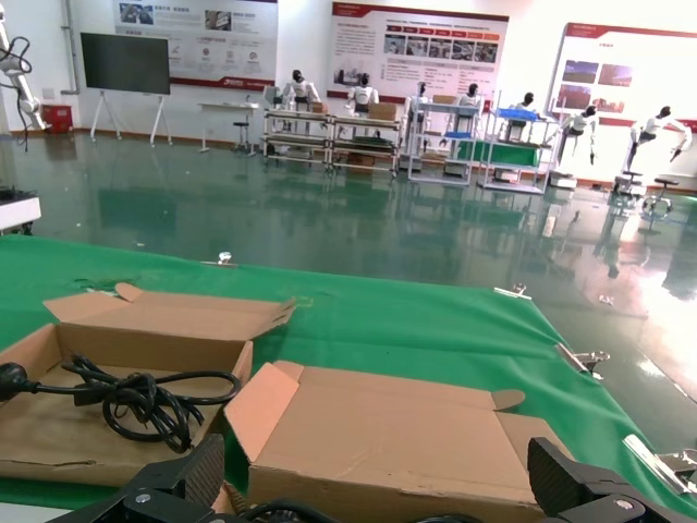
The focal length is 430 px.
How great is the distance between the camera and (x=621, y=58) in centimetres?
546.3

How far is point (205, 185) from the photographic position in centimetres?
455.9

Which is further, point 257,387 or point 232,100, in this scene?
point 232,100

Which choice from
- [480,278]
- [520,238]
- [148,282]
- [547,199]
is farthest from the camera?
[547,199]

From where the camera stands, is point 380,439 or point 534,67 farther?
point 534,67

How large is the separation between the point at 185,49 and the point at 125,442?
21.383 feet

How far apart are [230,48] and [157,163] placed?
1925 mm

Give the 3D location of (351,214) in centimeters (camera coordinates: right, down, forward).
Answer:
(0.4, -48.7, 414.5)

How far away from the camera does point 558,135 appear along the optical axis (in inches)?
220.19

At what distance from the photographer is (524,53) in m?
5.62

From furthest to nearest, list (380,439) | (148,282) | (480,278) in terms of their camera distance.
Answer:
1. (480,278)
2. (148,282)
3. (380,439)

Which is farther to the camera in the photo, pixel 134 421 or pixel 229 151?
pixel 229 151

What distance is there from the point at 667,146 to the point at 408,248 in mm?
4548

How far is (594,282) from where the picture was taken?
3135 mm

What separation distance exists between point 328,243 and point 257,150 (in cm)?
332.5

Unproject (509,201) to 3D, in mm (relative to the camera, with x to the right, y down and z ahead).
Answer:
(1932, -774, 5198)

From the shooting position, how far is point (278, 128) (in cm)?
575.9

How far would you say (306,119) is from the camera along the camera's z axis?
217.20 inches

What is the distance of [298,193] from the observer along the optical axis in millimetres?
4666

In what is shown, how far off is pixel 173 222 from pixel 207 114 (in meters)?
3.22

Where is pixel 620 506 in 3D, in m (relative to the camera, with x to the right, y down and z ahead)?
(0.061, 0.055, 0.096)

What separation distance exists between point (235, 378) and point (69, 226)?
11.257ft

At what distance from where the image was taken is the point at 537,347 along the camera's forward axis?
2.148 feet
